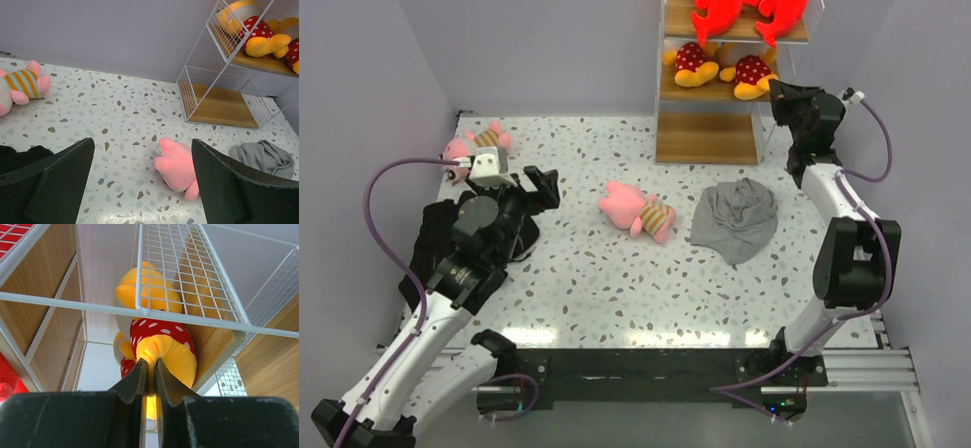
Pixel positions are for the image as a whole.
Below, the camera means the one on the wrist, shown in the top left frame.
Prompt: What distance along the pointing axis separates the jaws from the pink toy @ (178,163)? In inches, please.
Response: The pink toy @ (178,163): 4.2 in.

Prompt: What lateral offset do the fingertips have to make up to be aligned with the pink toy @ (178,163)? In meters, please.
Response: It's 0.065 m right.

